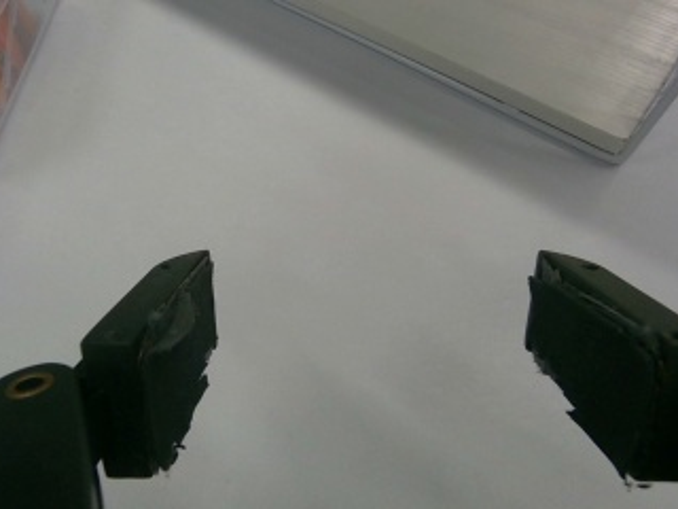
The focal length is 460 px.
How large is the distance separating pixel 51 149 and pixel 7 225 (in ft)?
0.156

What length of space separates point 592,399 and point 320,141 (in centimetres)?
18.5

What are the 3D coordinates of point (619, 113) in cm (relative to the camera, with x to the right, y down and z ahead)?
(14.0, -7.0, 23.1)

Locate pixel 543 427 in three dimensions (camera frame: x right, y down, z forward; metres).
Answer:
(0.075, 0.063, 0.169)

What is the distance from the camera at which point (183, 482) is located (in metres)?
0.159

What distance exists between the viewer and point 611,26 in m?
0.265

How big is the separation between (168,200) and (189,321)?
151mm

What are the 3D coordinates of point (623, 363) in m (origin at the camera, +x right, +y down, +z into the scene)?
(0.045, 0.017, 0.073)

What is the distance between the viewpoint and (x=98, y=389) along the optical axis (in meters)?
0.066

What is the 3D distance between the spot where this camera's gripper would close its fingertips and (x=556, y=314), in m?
0.042

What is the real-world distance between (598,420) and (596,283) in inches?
0.95

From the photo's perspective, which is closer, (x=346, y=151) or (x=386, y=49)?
(x=346, y=151)

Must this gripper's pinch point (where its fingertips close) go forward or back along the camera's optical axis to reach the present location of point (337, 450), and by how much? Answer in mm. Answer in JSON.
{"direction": "forward", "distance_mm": 52}

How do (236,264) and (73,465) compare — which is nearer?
(73,465)

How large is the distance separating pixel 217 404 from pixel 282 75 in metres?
0.183

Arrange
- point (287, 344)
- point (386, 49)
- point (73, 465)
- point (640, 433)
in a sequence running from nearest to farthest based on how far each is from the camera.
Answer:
point (73, 465) → point (640, 433) → point (287, 344) → point (386, 49)

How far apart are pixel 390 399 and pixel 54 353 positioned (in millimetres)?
135

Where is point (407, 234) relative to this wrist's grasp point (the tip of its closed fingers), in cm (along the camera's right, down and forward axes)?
(2.4, -1.6, 9.8)

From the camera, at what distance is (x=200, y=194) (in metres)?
0.221

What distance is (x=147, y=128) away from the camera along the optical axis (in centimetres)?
24.2

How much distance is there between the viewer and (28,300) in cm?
19.2

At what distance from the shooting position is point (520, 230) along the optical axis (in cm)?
21.1

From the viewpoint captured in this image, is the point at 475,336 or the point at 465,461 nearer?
the point at 465,461

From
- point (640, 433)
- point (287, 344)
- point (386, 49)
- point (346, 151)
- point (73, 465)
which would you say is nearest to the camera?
point (73, 465)

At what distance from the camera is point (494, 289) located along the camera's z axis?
0.645ft

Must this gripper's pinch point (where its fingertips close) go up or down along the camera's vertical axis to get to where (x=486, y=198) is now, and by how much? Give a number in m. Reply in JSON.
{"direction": "up", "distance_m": 0.033}

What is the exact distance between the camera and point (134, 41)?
0.277 meters
